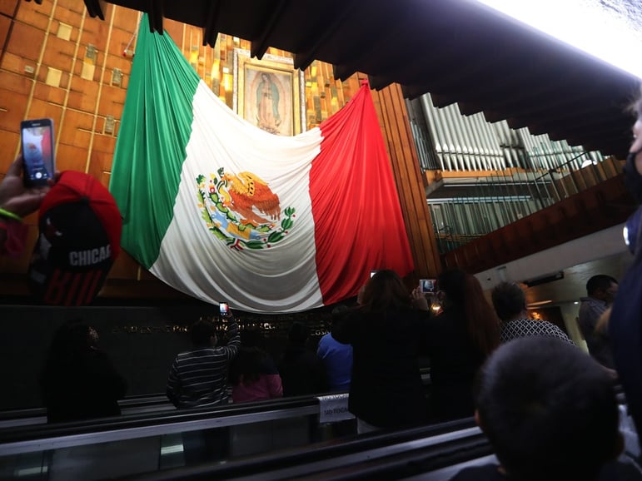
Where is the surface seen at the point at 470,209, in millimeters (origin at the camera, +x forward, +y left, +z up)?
(6308, -2729, 575)

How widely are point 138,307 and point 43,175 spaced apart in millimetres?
3069

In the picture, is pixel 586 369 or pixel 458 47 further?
pixel 458 47

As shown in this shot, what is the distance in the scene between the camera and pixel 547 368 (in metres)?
0.46

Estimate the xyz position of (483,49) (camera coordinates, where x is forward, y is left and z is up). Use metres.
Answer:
(1.52, -0.71, 0.84)

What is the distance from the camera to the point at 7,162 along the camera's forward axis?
3173mm

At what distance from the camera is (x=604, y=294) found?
2240mm

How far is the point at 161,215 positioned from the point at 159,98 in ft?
4.05

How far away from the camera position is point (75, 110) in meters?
3.64

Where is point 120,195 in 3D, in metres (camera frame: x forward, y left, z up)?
(3.14, 1.81, 0.40)

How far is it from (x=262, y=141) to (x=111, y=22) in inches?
89.5

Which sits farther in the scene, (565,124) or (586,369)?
(565,124)

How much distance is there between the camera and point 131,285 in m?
3.45

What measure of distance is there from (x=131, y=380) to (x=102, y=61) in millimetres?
3477

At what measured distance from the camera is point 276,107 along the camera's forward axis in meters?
5.05

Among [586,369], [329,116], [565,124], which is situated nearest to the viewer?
[586,369]

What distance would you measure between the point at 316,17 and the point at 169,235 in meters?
2.50

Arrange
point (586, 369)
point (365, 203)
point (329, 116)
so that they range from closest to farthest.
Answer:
1. point (586, 369)
2. point (365, 203)
3. point (329, 116)

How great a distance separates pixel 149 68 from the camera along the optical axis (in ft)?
11.6

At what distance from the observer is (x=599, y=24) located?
4.95 ft

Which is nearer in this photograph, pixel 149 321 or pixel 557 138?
pixel 557 138

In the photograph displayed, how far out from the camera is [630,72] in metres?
1.66

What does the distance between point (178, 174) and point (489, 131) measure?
7.87 metres
